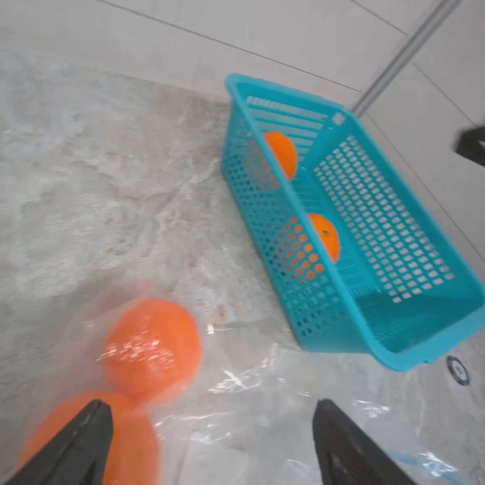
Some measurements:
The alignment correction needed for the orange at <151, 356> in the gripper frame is 4.2 centimetres left and 5.9 centimetres down.
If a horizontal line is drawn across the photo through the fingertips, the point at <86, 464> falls below it.
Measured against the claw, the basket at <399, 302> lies right.
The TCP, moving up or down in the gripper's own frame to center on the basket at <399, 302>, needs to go 15.0 centimetres down.
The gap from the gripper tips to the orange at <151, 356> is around 10.7 centimetres.
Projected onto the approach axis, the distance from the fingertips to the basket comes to 26.3 centimetres.
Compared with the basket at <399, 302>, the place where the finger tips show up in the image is lower.
